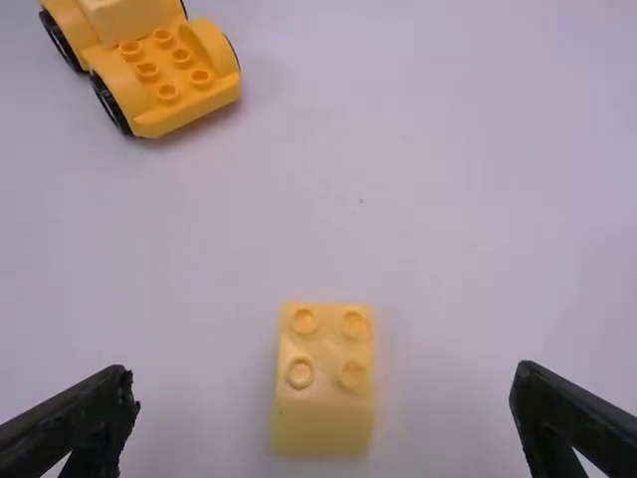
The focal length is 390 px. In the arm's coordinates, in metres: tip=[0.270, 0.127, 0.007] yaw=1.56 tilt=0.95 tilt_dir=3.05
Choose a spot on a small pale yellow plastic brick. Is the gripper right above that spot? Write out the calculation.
Small pale yellow plastic brick: at (326, 377)
Spot straight below the gripper: (312, 399)
Error right in the image ~ 0.005 m
Error up in the image ~ 0.006 m
Image right, in the arm's axes = (cos(yaw), sin(yaw)) = (cos(1.56), sin(1.56)) = (0.011, 1.000)
Image up, in the arm's axes = (-sin(yaw), cos(yaw)) = (-1.000, 0.011)
Move = error right * image right + error up * image up = 0.005 * (0.011, 1.000) + 0.006 * (-1.000, 0.011) = (-0.006, 0.005) m
New position = tip + move = (0.270, 0.127) + (-0.006, 0.005) = (0.264, 0.132) m
Length of the move = sqrt((-0.006)**2 + 0.005**2) = 0.008 m
Lined up (within 0.02 m)? 0.008 < 0.02, so yes
